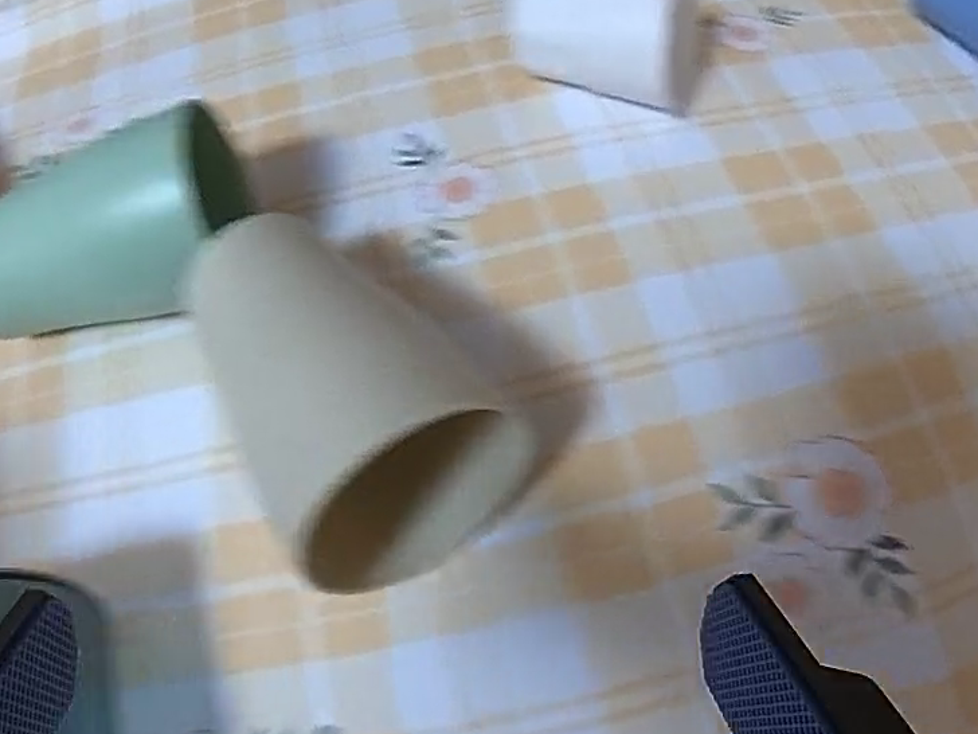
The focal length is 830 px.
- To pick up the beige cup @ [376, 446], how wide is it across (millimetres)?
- 61 millimetres.
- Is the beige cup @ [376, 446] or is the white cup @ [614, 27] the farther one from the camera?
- The white cup.
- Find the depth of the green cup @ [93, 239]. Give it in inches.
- 10.3 inches.
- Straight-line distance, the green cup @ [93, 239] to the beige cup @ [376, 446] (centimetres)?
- 13.5 centimetres.
